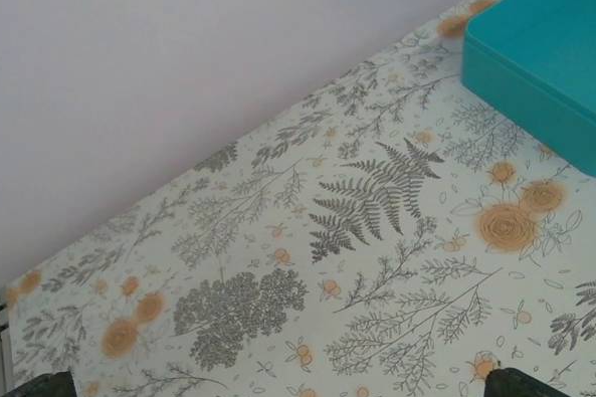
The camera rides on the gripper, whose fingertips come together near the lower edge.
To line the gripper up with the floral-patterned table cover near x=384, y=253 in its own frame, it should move 0.095 m to the right and 0.101 m down.
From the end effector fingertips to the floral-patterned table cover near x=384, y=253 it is 0.302 m.
